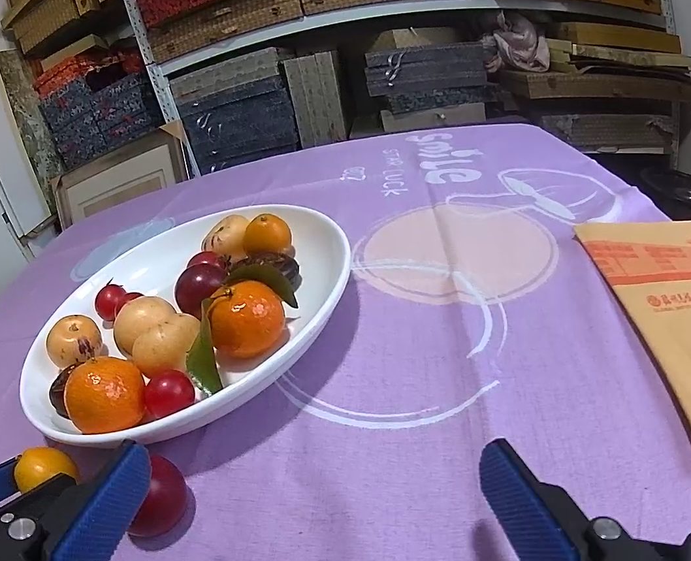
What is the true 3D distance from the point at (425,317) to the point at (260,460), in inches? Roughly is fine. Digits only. 5
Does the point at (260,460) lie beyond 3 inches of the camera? Yes
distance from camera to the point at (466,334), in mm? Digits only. 220
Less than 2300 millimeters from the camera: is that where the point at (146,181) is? Yes
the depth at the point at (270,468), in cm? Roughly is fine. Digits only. 17
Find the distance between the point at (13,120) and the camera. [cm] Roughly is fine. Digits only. 112
